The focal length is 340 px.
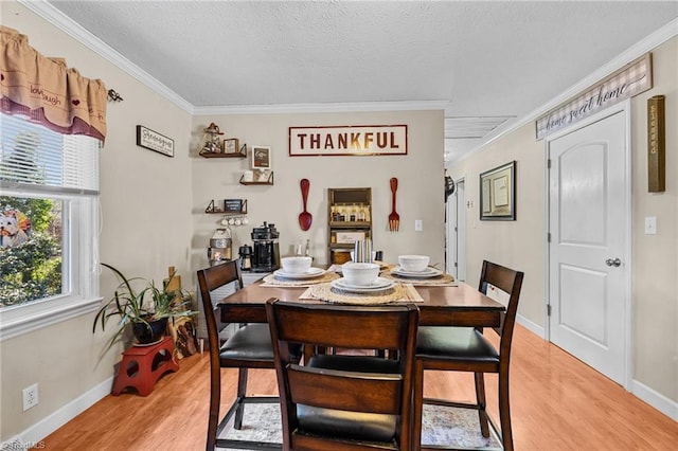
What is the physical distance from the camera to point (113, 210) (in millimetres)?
2299

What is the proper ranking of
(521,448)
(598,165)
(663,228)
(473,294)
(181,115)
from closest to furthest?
1. (473,294)
2. (521,448)
3. (663,228)
4. (598,165)
5. (181,115)

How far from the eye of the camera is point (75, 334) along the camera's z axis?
1.99 m

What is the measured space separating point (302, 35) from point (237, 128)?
5.09 ft

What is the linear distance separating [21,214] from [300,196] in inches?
81.2

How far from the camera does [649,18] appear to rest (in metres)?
1.92

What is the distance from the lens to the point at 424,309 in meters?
1.19

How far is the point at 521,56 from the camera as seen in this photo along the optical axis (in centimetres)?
233

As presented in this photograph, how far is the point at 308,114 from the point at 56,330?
2569 mm

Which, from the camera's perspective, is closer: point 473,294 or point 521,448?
point 473,294

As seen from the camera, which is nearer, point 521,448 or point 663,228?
point 521,448

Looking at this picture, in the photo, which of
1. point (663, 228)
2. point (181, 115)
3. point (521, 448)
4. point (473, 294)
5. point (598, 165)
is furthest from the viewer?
point (181, 115)

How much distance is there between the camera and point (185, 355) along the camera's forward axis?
2.82 m

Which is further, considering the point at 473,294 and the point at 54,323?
the point at 54,323

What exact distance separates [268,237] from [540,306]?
274 centimetres

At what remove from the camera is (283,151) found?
3377 mm

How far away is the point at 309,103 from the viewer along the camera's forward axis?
10.8 ft

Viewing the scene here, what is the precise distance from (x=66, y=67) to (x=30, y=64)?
24 cm

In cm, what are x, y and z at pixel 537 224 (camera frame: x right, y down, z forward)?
(198, -1, 339)

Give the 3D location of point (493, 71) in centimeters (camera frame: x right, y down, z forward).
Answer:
(116, -116, 256)

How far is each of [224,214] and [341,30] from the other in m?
2.09

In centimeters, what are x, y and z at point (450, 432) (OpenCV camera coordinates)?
(61, 112, 184)

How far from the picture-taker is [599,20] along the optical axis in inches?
75.9
